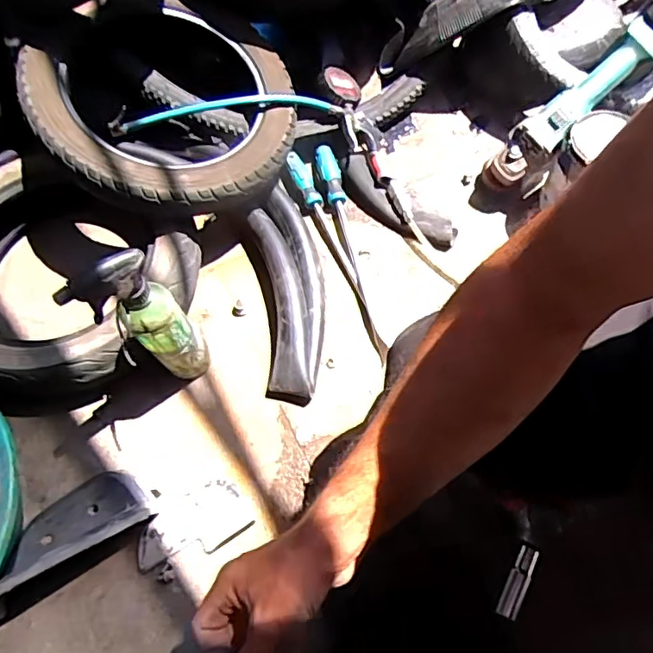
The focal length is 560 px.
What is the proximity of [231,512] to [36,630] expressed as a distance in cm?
25.0

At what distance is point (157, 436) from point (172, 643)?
0.240 meters

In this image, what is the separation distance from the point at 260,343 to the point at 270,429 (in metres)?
0.121

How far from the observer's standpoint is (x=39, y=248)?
0.863m

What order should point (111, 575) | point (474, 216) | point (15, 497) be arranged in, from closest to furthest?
1. point (15, 497)
2. point (111, 575)
3. point (474, 216)

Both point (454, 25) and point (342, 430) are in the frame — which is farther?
point (454, 25)

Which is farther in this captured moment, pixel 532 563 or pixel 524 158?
pixel 524 158

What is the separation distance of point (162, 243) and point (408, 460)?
489 millimetres

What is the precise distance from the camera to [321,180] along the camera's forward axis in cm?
86.2

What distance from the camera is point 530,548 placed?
0.626 m

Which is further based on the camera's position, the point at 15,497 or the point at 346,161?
the point at 346,161

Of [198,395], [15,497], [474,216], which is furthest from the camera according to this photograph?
[474,216]

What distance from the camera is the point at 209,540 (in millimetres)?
685

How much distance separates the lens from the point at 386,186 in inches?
32.73

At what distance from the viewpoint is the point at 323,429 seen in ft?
2.413

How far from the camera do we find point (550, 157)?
77.4 centimetres

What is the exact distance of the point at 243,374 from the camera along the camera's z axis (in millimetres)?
772

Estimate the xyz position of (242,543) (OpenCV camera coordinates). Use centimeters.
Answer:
(-9.8, 25.6, 67.3)

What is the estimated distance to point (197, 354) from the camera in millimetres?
728

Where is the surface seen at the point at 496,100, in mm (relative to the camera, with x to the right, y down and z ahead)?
(284, -377, 913)

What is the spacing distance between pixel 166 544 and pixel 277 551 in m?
0.326

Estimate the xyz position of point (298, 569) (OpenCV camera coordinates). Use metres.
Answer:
(-0.020, 0.174, 0.406)

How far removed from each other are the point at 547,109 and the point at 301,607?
2.307ft
